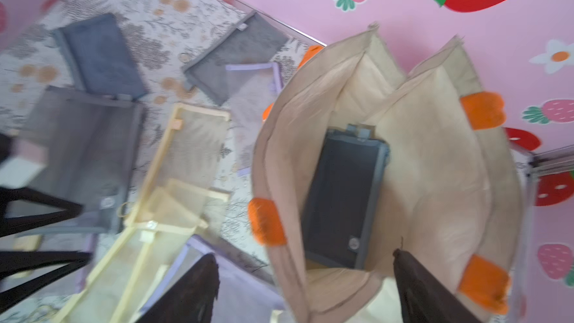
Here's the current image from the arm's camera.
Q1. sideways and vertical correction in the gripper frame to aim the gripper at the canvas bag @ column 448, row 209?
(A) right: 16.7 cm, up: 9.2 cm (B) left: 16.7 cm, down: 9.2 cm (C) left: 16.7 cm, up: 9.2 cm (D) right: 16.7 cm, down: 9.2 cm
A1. D

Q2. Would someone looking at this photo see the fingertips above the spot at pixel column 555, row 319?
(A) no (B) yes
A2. B

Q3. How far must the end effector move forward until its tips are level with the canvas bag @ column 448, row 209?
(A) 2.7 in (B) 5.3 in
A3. B

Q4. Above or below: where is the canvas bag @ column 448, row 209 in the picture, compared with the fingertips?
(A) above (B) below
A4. A

